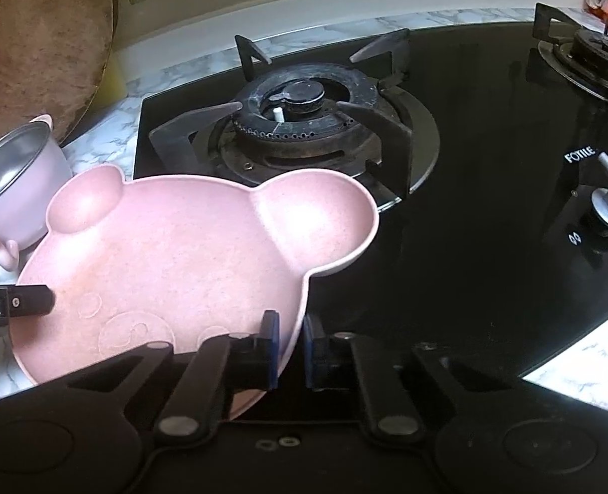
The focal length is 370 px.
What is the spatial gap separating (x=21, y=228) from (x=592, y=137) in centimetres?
49.5

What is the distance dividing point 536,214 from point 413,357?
0.19 m

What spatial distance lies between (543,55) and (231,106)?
1.273ft

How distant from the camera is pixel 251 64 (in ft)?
1.06

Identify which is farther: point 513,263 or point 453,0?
point 453,0

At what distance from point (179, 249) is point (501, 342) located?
0.18 metres

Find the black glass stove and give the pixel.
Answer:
[499,171]

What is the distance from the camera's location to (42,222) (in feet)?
0.83

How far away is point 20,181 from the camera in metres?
0.22

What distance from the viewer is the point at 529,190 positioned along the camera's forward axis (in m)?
0.22

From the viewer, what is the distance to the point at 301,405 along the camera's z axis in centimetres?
15.7

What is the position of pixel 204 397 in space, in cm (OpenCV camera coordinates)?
(-1.9, 2.9, 6.6)

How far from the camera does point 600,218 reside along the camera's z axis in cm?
18.2

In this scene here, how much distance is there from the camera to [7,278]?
25.2cm

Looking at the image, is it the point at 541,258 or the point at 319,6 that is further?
the point at 319,6

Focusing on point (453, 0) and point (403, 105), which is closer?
point (403, 105)

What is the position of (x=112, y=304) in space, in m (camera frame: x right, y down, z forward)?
(-0.112, 0.035, 0.195)

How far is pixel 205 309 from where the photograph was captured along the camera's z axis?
7.36 inches
